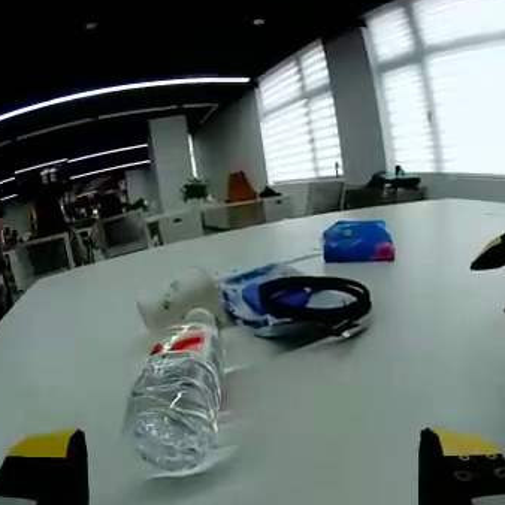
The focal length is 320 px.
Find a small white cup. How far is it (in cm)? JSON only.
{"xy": [169, 301], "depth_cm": 34.2}
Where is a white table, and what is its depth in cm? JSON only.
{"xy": [386, 387], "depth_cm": 22.7}
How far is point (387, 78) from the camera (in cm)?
232.9
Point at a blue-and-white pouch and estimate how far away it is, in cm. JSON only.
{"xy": [244, 289], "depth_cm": 45.0}
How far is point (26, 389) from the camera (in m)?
0.264
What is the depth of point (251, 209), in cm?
365.1
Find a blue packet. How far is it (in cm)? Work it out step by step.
Location: (359, 239)
Endpoints: (321, 241), (392, 241)
Span in pixels = 392 − 321 = 71 px
Actual span ≈ 13.7 cm
Distance from the camera = focal length × actual span / span in pixels = 320 × 13.7 / 71 = 61.7 cm
